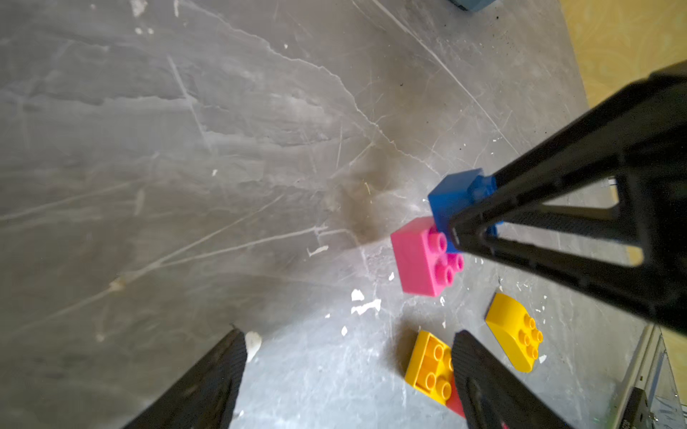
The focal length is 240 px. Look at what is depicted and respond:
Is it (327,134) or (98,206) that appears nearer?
(98,206)

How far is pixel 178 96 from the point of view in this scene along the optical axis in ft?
0.40

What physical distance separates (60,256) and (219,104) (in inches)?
3.55

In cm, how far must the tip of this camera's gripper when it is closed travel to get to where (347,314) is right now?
5.5

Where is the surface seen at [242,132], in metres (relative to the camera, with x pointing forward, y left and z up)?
(0.134, 0.058, 0.039)

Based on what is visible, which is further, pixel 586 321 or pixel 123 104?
pixel 586 321

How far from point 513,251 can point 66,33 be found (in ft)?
0.68

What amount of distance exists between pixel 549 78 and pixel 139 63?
1.703 feet

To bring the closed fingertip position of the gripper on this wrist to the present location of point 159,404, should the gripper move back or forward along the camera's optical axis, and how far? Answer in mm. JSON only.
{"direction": "back", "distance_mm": 34}

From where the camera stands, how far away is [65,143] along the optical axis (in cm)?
9.8

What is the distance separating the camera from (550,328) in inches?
10.62

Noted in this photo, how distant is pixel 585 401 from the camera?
0.942 feet

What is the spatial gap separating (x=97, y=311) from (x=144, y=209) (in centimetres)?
4.1

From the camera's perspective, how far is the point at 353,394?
143 millimetres

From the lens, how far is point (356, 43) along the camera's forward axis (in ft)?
0.61

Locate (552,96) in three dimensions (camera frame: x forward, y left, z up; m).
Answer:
(0.378, -0.327, 0.164)

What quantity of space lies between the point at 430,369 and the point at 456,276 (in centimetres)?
7.8

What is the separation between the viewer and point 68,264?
94 millimetres

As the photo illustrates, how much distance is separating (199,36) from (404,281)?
0.17 meters

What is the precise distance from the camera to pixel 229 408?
0.09 m

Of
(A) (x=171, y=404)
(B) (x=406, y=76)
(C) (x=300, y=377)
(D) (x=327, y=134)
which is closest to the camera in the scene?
(A) (x=171, y=404)

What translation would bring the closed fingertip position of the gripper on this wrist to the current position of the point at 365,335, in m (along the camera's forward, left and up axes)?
(0.058, -0.013, -0.026)

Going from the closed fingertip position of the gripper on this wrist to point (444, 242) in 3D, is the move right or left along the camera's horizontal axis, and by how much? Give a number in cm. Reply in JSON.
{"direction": "right", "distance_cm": 4.7}

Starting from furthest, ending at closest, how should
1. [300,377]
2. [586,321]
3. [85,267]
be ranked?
[586,321]
[300,377]
[85,267]

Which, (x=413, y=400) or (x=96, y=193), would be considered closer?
(x=96, y=193)

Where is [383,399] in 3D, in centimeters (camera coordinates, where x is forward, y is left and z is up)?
(15.3, -2.4, -11.4)

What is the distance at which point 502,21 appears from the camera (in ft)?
1.07
